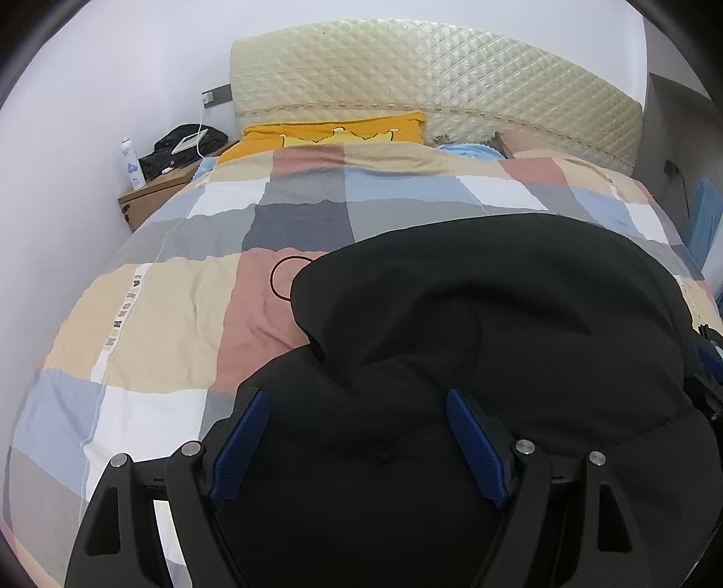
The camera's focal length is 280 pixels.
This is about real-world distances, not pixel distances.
As the crow flies, point (x=368, y=297) to point (x=145, y=261) is 465 mm.
From the camera, point (x=516, y=178) is more distant than point (x=145, y=261) by 185 mm.
Between point (x=469, y=111) and point (x=540, y=249), the one that lies farther from the camera is point (x=469, y=111).
The camera depth at point (x=405, y=342) is 156 mm.
Point (x=368, y=297) is at a depth of 171 mm.
Looking through the camera, point (x=336, y=114) is about 784 mm away.
A string stretched from point (x=540, y=249) to point (x=336, y=114) would measure 933 mm.
